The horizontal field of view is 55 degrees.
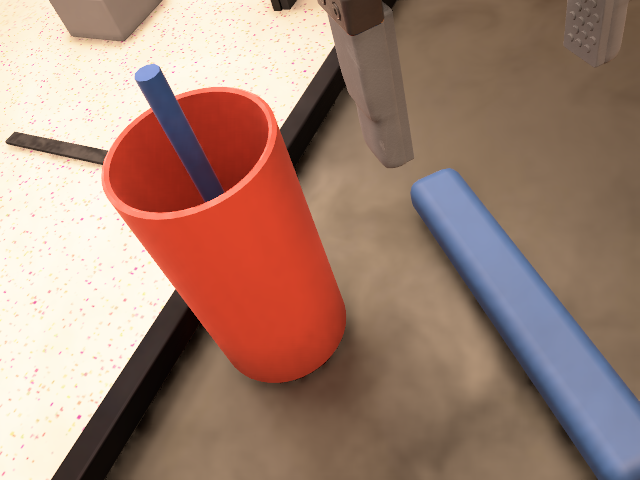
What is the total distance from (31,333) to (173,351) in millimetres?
1351

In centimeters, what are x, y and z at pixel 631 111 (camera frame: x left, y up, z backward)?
(-18.3, 7.5, -35.9)

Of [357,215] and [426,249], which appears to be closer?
[426,249]

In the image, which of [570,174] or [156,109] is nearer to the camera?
[156,109]

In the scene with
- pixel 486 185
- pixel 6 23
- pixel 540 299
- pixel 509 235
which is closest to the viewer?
pixel 540 299

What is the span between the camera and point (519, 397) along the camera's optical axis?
27.3 cm

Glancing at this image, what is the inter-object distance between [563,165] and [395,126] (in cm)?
19.9

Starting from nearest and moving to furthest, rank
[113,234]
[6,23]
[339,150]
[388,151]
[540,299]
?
1. [388,151]
2. [540,299]
3. [339,150]
4. [113,234]
5. [6,23]

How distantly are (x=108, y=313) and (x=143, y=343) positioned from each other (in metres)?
1.249

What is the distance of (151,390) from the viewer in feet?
1.017

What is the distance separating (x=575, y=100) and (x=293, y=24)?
1.830m

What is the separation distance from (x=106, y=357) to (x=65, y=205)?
0.571 meters

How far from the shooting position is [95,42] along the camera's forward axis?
230.1 centimetres

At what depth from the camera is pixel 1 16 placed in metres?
2.621

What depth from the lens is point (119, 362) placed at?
1390 millimetres

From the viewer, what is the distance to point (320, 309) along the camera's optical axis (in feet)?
0.919

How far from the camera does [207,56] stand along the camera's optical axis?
207.0 centimetres

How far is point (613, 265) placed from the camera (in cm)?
30.2

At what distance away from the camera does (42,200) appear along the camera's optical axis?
180.4cm

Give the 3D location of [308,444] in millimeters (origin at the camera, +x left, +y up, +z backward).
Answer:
(5, -94, -282)

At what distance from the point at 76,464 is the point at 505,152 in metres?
0.282

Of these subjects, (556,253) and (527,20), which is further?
(527,20)

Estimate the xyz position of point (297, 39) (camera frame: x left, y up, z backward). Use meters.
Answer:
(0.074, 0.659, -2.010)
